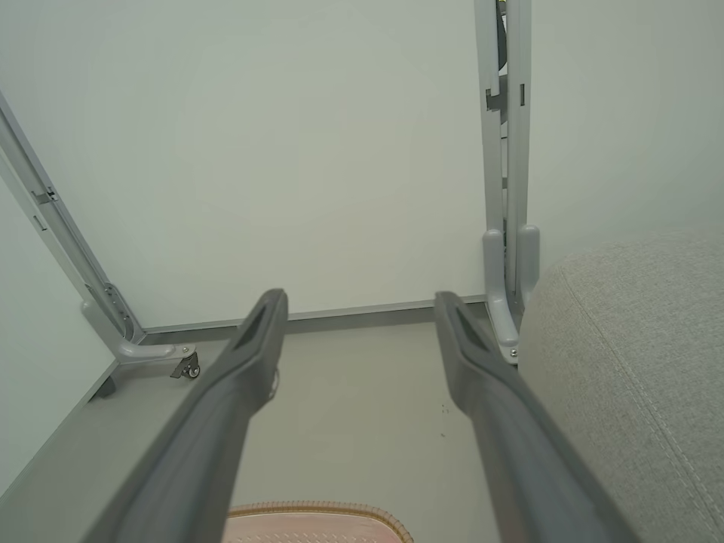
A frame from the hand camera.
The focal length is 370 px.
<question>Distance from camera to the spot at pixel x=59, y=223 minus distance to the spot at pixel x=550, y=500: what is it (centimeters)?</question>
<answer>78</answer>
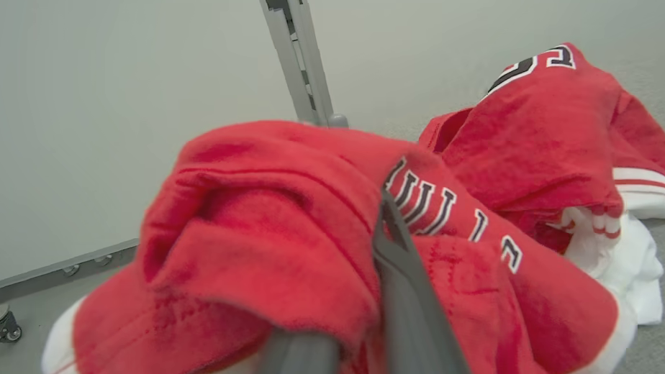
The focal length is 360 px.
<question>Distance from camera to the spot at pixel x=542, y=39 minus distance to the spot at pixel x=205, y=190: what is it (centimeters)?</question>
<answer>66</answer>
